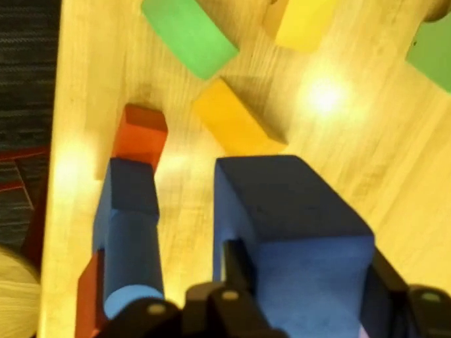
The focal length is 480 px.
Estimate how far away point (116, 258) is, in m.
0.313
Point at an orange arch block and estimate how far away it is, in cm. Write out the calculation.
Position in the image: (143, 127)
Opposite edges: (133, 160), (150, 108)
Size in pixels = sqrt((150 - 133)**2 + (160 - 108)**2) = 55 px
Real size ~ 4.8 cm
Distance from the camera = focal length * real size / size in pixels = 480 * 4.8 / 55 = 41.9 cm
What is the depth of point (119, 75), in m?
0.402
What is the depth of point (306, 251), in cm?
14.3
